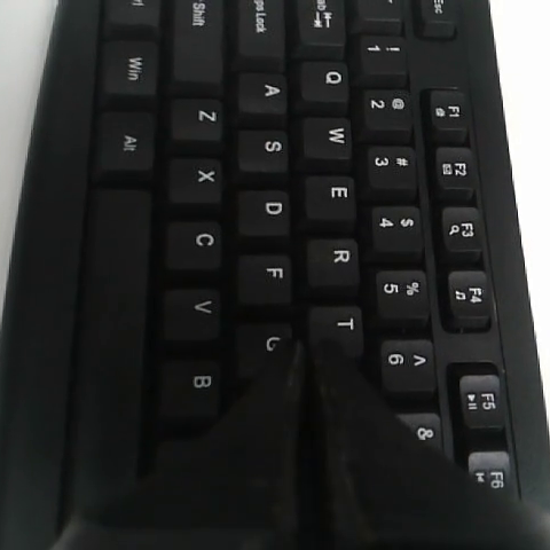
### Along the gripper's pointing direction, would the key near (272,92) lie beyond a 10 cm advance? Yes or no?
no

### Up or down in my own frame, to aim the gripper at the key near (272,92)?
up

